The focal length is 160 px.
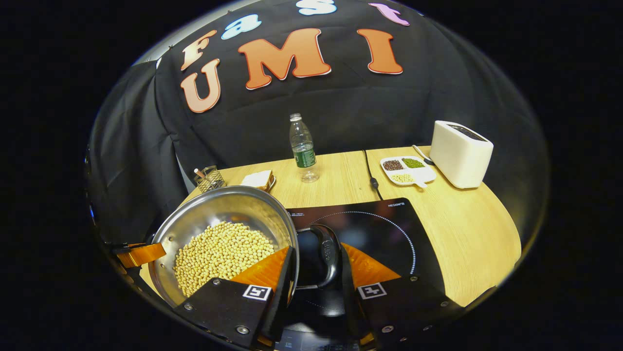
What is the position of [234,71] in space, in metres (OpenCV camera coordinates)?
(-0.333, -0.522, 0.444)

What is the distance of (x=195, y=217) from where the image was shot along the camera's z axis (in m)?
0.230

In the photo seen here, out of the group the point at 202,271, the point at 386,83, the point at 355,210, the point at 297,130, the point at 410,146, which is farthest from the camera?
the point at 410,146

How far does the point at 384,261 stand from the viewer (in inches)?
6.68

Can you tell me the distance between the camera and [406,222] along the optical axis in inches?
8.60

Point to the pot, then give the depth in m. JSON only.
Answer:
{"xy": [214, 209], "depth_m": 0.245}

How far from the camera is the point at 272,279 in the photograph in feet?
0.267

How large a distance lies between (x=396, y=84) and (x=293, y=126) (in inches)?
18.79

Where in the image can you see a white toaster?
[460, 153]

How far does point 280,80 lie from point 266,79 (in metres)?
0.059

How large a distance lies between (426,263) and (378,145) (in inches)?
22.99

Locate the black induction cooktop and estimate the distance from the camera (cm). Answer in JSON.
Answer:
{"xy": [384, 234], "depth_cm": 21.2}

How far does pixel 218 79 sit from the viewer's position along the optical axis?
0.456 meters

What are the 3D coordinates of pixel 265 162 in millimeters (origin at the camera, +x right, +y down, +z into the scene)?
(-220, -88, 694)

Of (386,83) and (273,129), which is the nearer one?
(386,83)

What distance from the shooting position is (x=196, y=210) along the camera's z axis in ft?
0.761

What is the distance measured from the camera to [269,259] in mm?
112

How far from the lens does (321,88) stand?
504 millimetres

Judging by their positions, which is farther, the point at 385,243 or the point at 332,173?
the point at 332,173

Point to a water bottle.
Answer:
(302,146)

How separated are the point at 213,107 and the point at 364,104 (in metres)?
0.668
